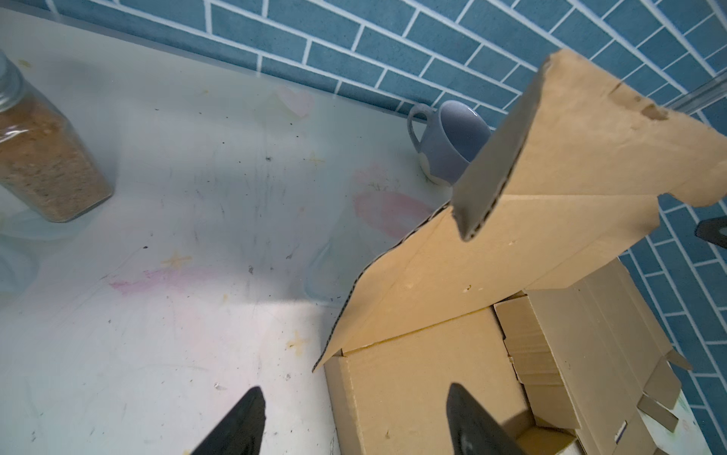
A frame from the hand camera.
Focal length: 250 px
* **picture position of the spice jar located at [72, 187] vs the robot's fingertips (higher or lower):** Higher
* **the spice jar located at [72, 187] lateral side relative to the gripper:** Left
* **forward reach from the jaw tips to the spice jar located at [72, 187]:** 5.4 in
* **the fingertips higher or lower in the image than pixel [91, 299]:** Lower
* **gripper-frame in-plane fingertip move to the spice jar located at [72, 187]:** 8.5 in left, then 1.6 in up
